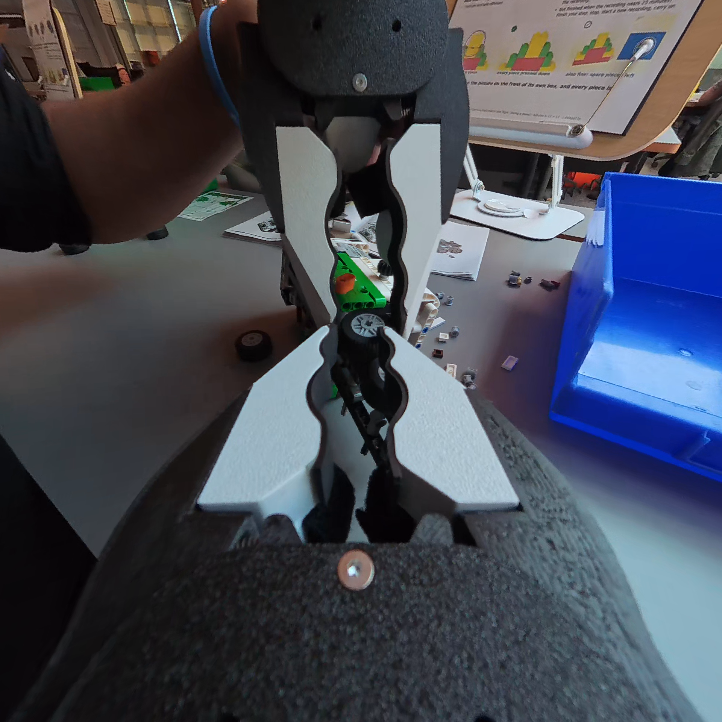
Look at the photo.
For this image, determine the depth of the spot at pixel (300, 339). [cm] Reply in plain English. From the lens, the spot at pixel (300, 339) is about 28.6 centimetres away.
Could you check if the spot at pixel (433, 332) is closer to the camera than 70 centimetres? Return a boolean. true
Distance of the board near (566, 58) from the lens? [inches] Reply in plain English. The camera is separated from the board near (566, 58) by 14.0 inches.
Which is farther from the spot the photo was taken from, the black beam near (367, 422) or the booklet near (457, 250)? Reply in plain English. Of the two, the black beam near (367, 422) and the booklet near (457, 250), the farther is the booklet.
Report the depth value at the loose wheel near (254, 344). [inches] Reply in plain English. Looking through the camera, the loose wheel near (254, 344) is about 10.1 inches away.
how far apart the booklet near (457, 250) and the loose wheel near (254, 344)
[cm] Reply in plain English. The actual distance between the booklet near (457, 250) and the loose wheel near (254, 344) is close to 31.0 centimetres.
